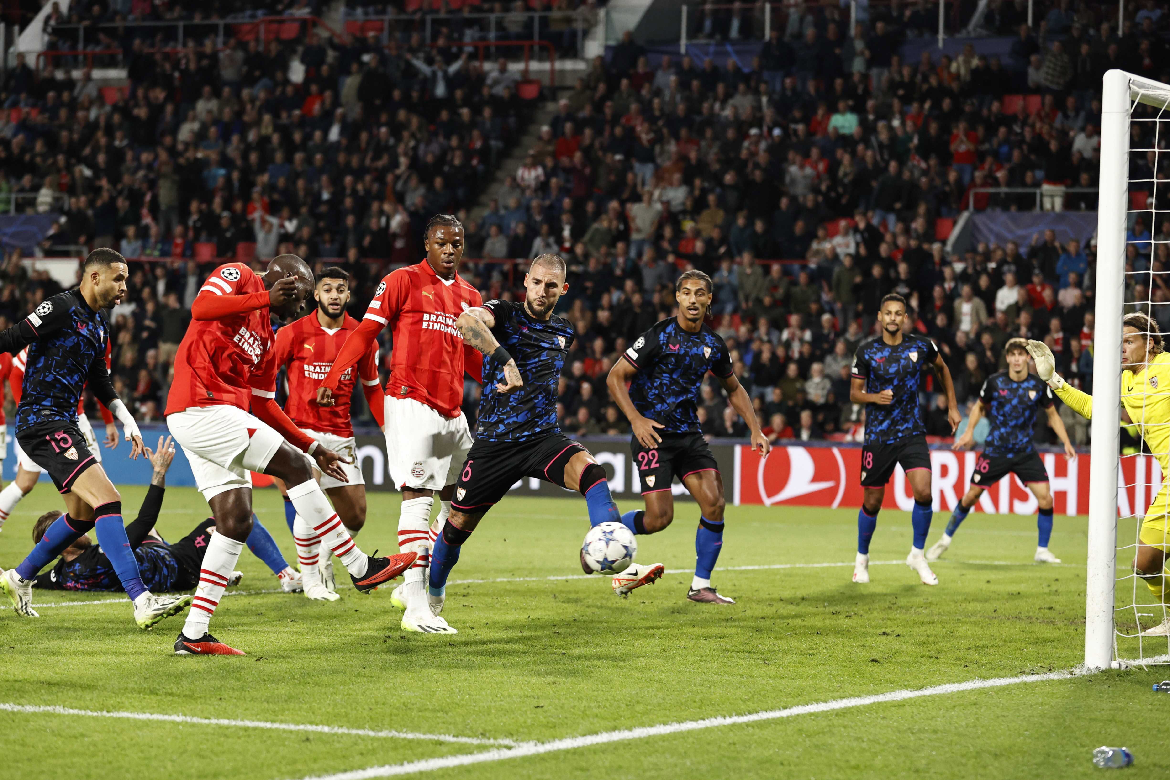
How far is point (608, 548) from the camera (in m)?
14.05
